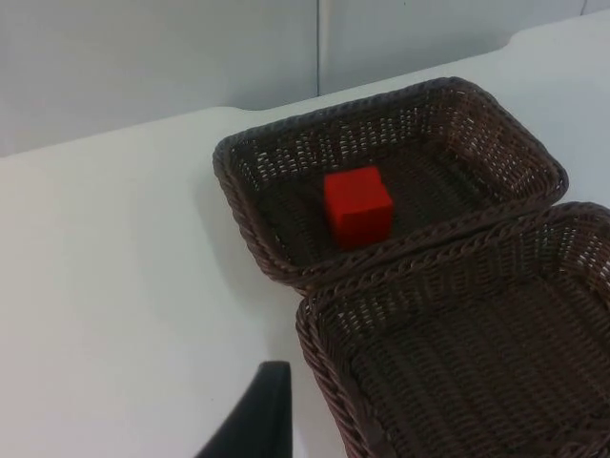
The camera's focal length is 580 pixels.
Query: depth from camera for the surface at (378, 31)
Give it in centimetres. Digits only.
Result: 72.1
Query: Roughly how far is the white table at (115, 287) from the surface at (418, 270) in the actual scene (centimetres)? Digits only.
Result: 27.4
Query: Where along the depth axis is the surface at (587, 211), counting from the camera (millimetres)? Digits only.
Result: 502
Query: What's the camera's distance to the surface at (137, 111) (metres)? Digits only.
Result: 0.673
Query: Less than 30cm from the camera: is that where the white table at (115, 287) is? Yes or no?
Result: no
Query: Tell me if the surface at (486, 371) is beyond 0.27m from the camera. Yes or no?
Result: yes
